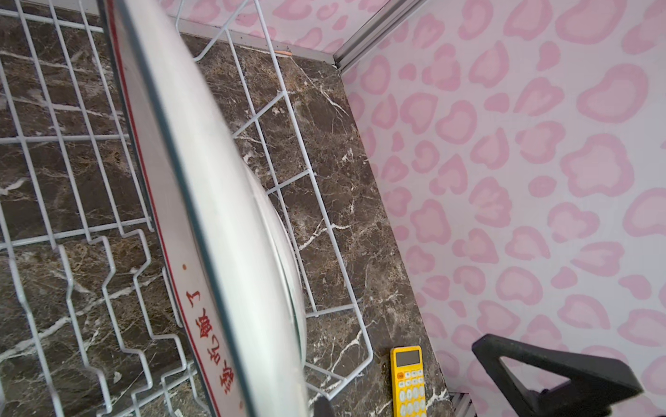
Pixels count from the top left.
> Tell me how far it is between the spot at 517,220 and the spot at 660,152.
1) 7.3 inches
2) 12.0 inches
1)
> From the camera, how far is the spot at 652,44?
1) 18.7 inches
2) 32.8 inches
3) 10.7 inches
1)
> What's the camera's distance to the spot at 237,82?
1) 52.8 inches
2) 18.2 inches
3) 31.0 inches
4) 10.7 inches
2)
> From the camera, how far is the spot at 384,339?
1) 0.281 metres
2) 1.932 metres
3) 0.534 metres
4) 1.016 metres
3)
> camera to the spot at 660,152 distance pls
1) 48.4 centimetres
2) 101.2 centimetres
1)
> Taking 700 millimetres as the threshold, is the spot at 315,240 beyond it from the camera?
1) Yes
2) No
2)
